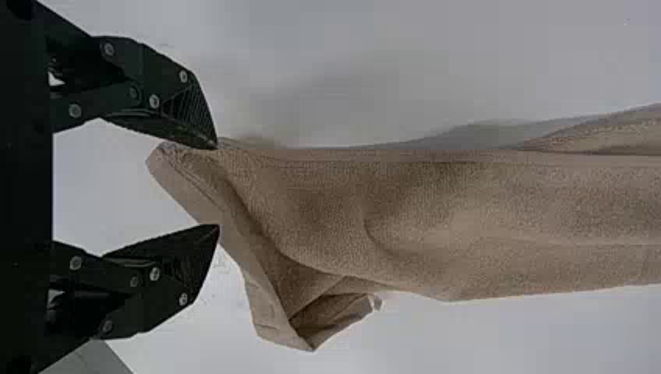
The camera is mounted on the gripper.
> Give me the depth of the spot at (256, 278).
Its depth is about 26.8 centimeters.
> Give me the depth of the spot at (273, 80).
Its depth is about 23.1 centimeters.
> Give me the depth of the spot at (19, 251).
Its depth is about 9.5 centimeters.
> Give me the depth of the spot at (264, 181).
Its depth is about 25.3 centimeters.
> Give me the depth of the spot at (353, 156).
Its depth is about 25.3 centimeters.
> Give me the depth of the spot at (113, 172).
Its depth is about 26.9 centimeters.
